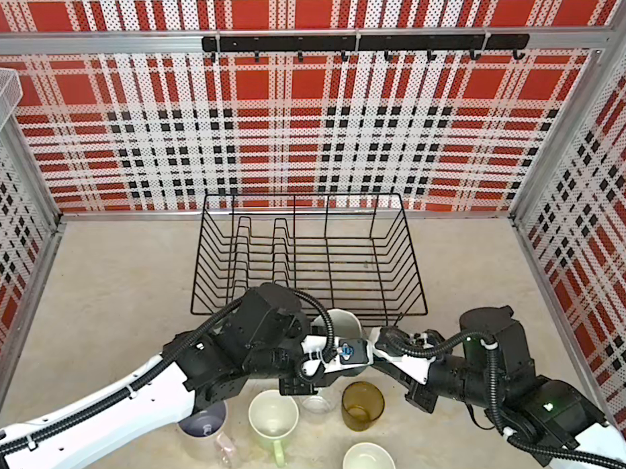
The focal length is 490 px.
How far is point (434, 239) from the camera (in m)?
1.192
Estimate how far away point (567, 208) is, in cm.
109.1
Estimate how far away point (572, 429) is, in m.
0.507
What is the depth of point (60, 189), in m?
1.224
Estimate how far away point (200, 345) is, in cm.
55.6
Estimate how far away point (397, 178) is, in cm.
122.9
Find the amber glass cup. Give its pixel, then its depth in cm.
(363, 404), 90.1 cm
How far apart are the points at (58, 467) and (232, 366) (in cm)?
19.8
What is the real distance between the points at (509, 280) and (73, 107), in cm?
102.8
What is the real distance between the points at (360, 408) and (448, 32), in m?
0.711
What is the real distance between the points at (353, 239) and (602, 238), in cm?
50.5
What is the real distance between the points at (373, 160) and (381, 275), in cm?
28.6
